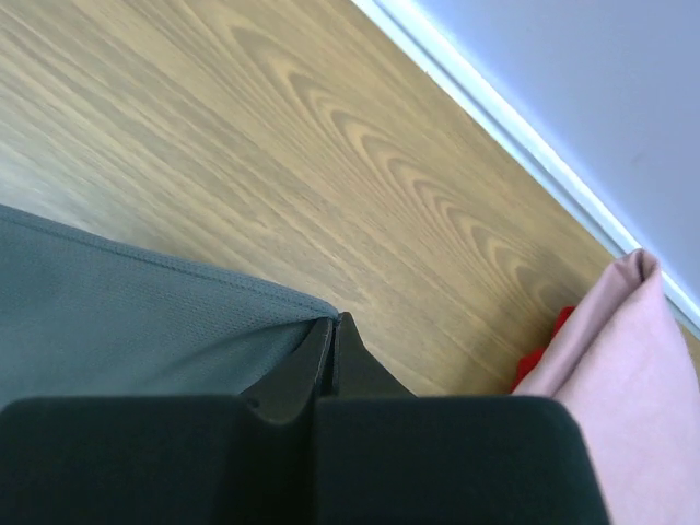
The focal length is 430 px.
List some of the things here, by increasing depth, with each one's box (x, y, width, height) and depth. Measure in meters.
1. pink cloth: [514, 250, 186, 275], 0.211 m
2. red cloth: [511, 306, 64, 87], 0.264 m

